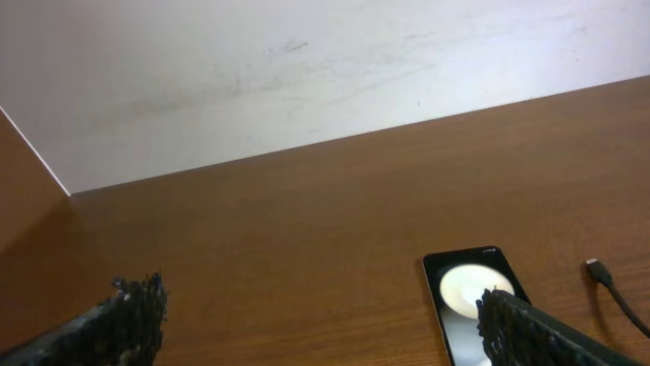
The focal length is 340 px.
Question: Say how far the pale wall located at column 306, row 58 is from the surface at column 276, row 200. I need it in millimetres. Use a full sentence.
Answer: In the real scene, the pale wall located at column 306, row 58 and the surface at column 276, row 200 are separated by 238 millimeters, point to point.

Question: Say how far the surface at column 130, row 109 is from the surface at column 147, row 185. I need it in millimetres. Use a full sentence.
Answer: In the real scene, the surface at column 130, row 109 and the surface at column 147, row 185 are separated by 139 millimeters, point to point.

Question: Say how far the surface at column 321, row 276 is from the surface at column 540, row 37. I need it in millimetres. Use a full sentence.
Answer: In the real scene, the surface at column 321, row 276 and the surface at column 540, row 37 are separated by 514 millimeters, point to point.

